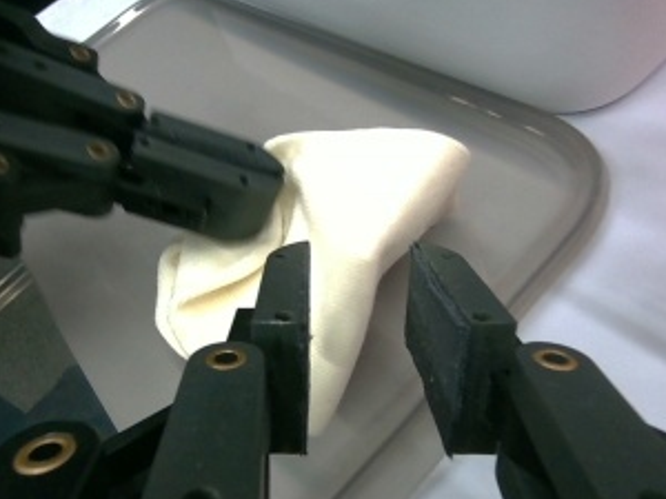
Weighing the cream cloth at (371, 194) against point (114, 27) for camera distance, the nearer is the cream cloth at (371, 194).
The distance between the lens and point (531, 251) is 0.15 m.
The depth of point (564, 78) is 0.16 m.
Checking point (342, 429) against point (294, 85), the farther from the camera turns out to be point (294, 85).
